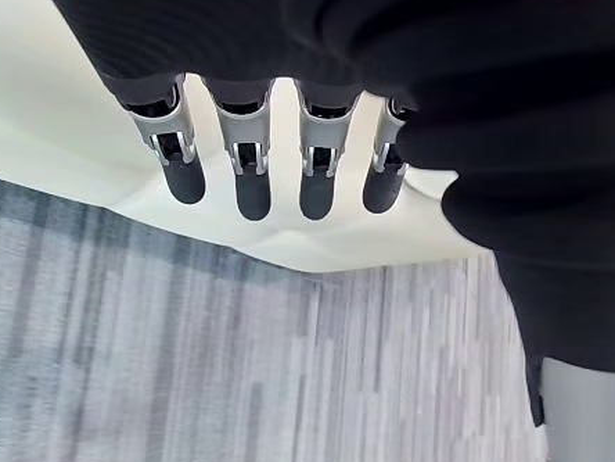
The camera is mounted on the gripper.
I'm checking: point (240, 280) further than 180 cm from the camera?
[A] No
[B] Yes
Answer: [A]
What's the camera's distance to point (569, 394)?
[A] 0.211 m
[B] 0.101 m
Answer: [B]
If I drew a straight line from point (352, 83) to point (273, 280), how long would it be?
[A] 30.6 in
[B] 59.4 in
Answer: [A]
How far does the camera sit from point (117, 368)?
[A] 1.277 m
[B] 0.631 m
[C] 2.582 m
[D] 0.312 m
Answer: [B]
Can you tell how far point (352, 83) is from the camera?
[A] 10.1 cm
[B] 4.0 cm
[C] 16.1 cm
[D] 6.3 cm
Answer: [A]
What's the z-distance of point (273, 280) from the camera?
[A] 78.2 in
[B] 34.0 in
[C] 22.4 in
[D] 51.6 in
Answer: [B]
